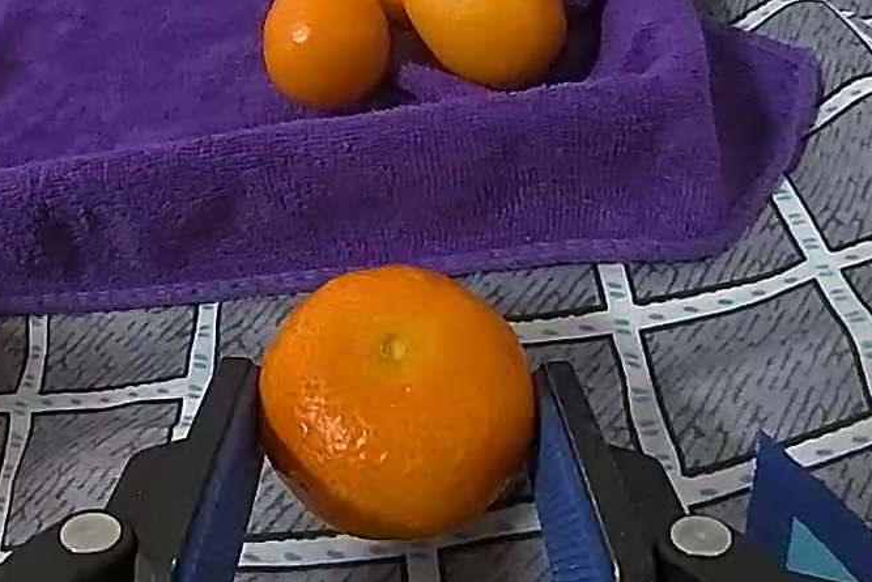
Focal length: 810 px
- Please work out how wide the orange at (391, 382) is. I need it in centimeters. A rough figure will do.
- I'd put it at 4 centimeters.
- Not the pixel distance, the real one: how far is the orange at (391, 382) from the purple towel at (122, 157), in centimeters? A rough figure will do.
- Just about 8 centimeters.
